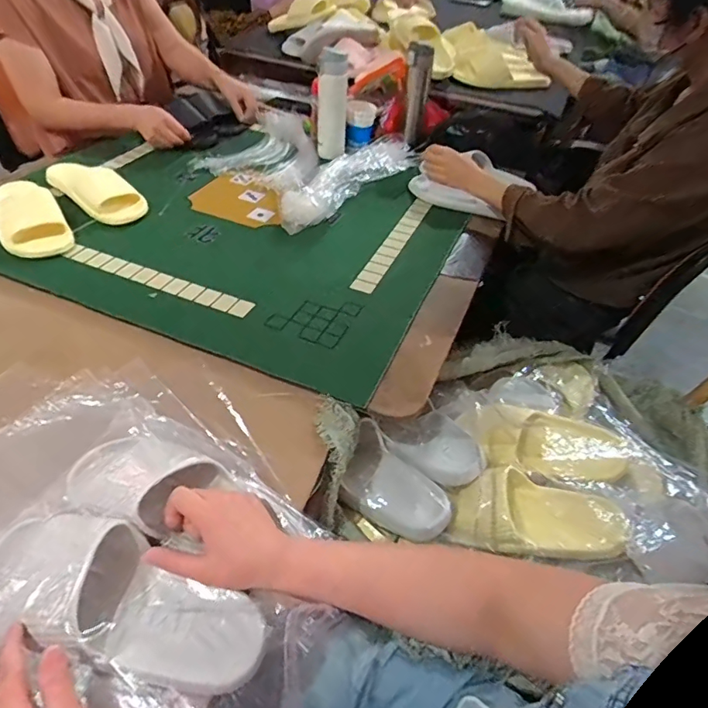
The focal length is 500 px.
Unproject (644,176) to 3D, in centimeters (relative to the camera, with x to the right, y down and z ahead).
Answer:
(43.9, -26.9, 75.1)

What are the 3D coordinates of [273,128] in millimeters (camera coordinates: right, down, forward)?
(-215, -598, 1321)

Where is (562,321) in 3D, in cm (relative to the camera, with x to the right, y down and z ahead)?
(46.0, -7.1, 109.5)

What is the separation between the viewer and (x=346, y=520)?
2.140 ft

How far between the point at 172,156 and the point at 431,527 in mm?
1003

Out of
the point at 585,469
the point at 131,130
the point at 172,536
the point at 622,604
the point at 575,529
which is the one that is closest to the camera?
the point at 622,604

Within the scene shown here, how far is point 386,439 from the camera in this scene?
2.432 feet

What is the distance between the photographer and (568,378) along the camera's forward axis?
84.0cm

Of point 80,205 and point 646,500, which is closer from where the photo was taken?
point 646,500

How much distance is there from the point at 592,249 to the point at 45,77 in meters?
1.257

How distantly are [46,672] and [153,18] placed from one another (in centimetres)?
149.9

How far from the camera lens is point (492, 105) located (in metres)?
1.243

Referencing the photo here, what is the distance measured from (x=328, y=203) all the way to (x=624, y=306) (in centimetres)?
62.0

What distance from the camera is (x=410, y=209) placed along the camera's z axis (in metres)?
1.055

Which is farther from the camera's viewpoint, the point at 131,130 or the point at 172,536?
the point at 131,130

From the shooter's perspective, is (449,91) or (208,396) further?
(449,91)

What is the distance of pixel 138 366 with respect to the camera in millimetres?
669

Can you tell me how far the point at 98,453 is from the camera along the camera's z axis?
21.87 inches

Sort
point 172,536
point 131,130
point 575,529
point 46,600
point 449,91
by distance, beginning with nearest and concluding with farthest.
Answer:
1. point 46,600
2. point 172,536
3. point 575,529
4. point 131,130
5. point 449,91

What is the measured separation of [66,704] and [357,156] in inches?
40.12

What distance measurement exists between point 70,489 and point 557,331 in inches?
38.95

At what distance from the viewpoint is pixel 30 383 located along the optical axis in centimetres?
64.3

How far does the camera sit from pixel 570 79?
3.882 ft
